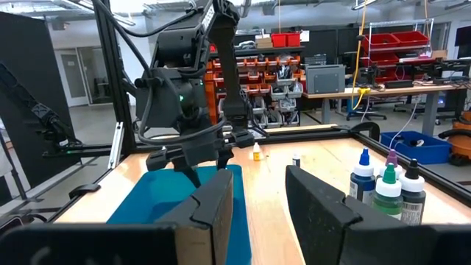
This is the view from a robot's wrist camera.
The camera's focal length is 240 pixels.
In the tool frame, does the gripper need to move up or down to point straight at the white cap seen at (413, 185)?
down
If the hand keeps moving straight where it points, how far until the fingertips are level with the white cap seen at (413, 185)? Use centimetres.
16.5 centimetres
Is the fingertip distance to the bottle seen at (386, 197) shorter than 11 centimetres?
no
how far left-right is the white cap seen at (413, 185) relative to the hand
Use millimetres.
right by 217 millimetres
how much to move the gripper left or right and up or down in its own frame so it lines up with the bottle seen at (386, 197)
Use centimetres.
right by 17.6 centimetres, down by 12.2 centimetres
